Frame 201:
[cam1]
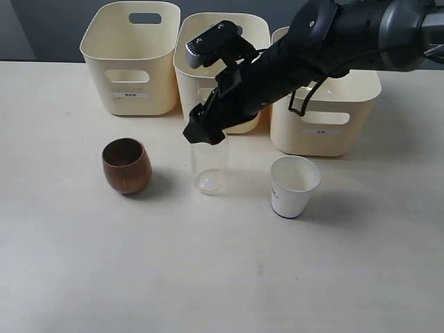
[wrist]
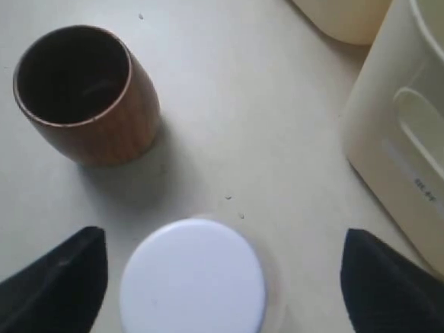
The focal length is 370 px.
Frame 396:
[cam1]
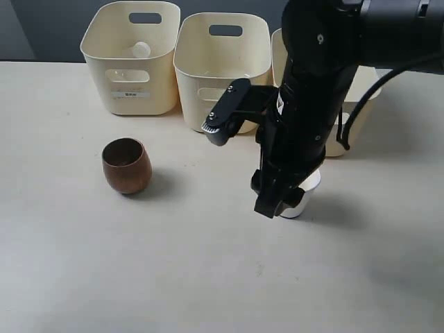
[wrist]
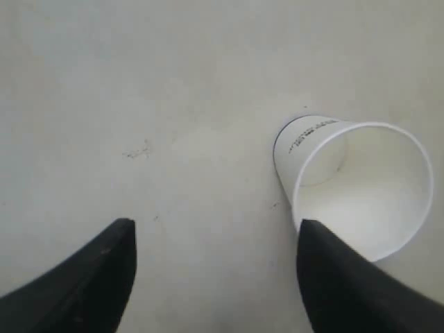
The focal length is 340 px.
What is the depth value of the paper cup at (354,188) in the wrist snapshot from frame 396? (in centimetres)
22.1 cm
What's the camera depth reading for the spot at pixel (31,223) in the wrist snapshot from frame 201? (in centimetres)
25.7 cm
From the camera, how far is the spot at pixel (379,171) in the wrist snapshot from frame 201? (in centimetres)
22.1 cm
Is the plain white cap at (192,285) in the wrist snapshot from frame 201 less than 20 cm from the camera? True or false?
true
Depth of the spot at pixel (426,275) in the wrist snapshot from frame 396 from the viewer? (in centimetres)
28.8 cm
